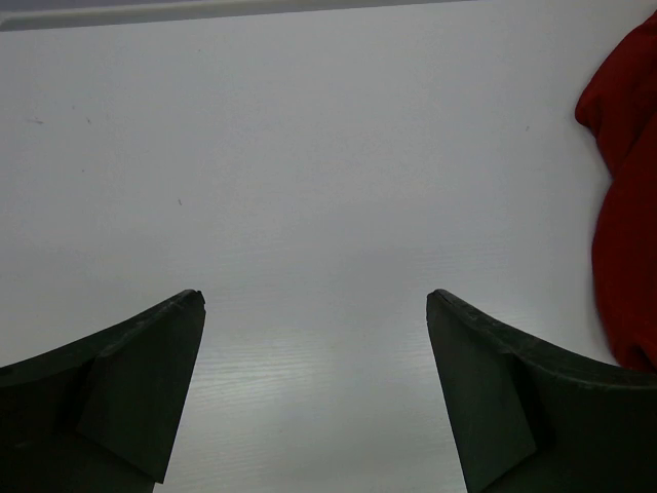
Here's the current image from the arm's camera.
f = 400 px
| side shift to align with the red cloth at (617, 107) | Right 28.9 centimeters |
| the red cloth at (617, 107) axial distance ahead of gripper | 27.5 centimeters |
